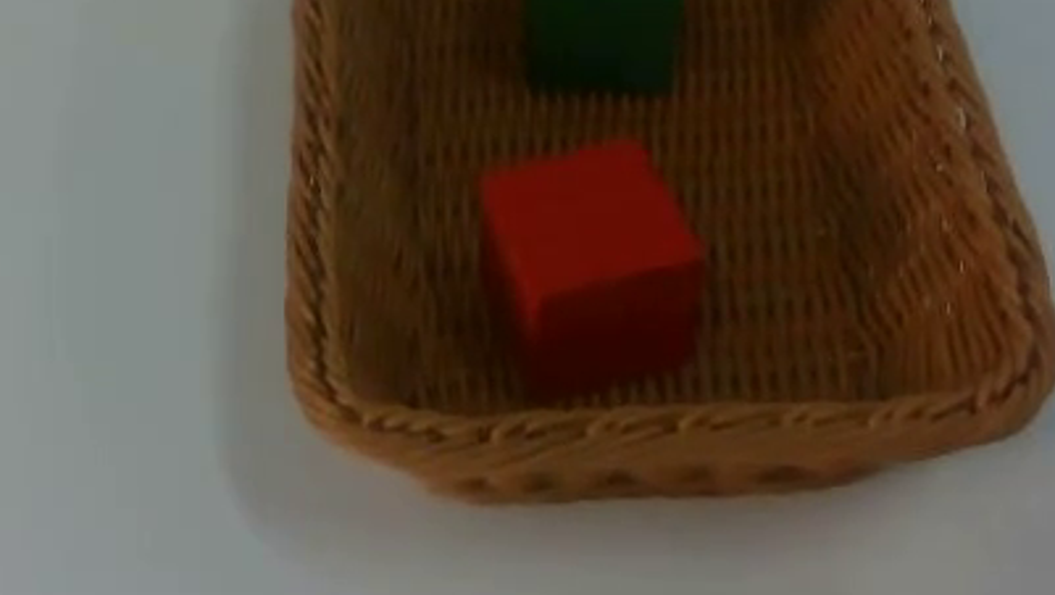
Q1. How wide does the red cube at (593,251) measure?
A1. 6.2 cm

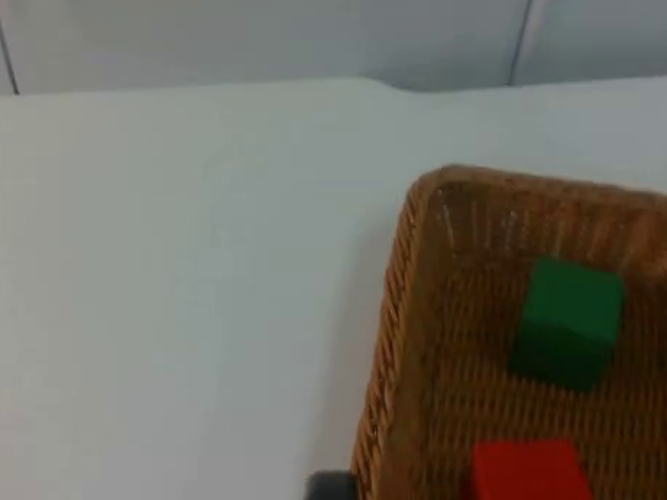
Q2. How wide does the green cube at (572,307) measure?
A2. 4.8 cm

